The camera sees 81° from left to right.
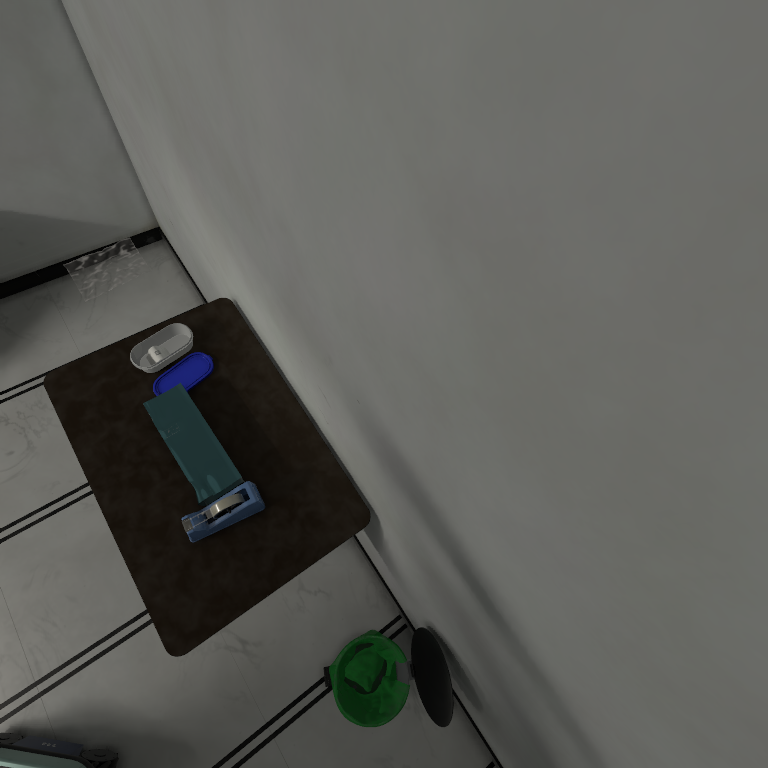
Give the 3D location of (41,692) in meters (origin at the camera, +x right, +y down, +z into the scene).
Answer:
(-1.234, 1.112, 1.603)

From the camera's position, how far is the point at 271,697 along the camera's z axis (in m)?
1.687

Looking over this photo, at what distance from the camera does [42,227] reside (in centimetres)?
206.9

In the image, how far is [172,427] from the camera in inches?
49.04

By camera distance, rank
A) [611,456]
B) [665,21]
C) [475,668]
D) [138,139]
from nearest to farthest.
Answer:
[665,21]
[611,456]
[475,668]
[138,139]

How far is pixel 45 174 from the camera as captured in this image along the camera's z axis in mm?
1898

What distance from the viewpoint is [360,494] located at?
1.349 m

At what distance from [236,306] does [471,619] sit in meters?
1.220

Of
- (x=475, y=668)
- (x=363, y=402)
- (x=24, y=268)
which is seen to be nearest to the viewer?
(x=363, y=402)

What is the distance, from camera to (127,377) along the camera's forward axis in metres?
1.353

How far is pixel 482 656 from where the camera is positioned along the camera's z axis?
1.058 meters

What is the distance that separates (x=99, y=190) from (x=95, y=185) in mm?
31

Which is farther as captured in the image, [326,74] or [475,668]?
[475,668]

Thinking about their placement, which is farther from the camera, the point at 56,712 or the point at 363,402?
the point at 56,712

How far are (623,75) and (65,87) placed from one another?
2.221 m

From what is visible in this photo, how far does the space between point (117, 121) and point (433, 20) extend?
2.043 metres

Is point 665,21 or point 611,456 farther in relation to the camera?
point 611,456

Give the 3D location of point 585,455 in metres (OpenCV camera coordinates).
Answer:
(0.175, 0.062, 0.386)

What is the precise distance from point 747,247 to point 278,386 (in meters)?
1.299

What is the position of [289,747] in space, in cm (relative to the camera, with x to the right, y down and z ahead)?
(-34.7, 133.3, 163.2)

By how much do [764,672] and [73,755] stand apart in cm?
195.3

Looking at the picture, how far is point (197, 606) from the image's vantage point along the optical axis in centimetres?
112.6

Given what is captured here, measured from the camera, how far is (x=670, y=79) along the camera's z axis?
0.674 ft
